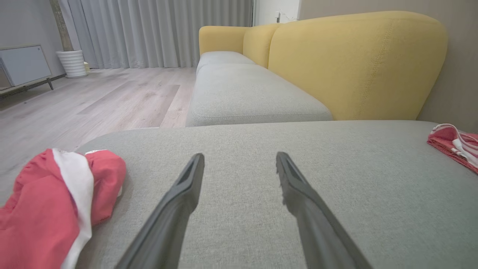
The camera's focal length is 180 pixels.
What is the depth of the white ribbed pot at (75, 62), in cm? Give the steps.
Real size ≈ 28.4 cm
Edges: (62, 65), (83, 61)
Size in the image = √((83 − 62)² + (65 − 61)²) = 21 px
Depth = focal length × real size ÷ size in the image = 180 × 28.4 ÷ 21 = 243.4 cm
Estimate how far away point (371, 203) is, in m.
0.250
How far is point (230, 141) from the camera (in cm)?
38.9
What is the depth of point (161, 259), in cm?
5.5
